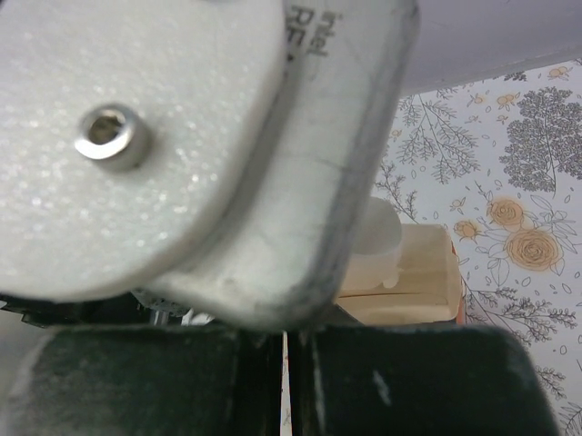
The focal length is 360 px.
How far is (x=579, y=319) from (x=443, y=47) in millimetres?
340

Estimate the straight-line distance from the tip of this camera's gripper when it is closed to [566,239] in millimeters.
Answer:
288

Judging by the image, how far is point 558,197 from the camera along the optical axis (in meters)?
0.323

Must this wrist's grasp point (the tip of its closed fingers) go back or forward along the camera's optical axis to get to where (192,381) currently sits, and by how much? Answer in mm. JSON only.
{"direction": "back", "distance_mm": 118}

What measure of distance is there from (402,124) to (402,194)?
0.097 m

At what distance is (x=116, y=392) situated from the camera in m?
0.031

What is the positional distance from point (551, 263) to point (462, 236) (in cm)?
7.3

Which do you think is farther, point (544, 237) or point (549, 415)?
point (544, 237)

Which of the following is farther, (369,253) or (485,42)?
(485,42)

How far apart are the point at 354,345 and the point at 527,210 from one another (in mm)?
365

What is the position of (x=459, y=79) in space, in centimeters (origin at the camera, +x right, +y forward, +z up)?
(20.9, 43.3, 17.1)

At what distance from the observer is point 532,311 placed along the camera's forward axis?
0.290 metres

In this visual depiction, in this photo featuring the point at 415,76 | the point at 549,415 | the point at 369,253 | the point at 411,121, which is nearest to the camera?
the point at 549,415

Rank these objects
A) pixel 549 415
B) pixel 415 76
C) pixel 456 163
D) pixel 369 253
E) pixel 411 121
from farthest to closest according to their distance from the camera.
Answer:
pixel 415 76
pixel 411 121
pixel 456 163
pixel 369 253
pixel 549 415

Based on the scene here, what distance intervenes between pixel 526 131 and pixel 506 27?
0.490ft

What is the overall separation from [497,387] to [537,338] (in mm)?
317

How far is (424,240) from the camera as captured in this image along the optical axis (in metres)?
0.212

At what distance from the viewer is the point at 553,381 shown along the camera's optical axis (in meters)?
0.264

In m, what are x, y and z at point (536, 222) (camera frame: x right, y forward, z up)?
(0.225, 0.320, -0.003)

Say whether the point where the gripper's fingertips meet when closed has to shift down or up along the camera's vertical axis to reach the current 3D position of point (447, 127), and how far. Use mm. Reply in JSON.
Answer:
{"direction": "up", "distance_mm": 121}

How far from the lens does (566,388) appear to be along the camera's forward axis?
26.0 centimetres

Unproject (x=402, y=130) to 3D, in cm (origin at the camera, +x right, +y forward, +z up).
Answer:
(13.4, 42.1, 10.5)

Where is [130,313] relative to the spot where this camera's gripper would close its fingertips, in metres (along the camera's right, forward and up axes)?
(-0.180, 0.257, -0.091)

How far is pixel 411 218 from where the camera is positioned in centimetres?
36.5

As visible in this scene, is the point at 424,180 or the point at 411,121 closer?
the point at 424,180

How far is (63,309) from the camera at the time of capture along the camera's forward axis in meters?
0.322

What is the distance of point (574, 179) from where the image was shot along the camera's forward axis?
1.068 feet
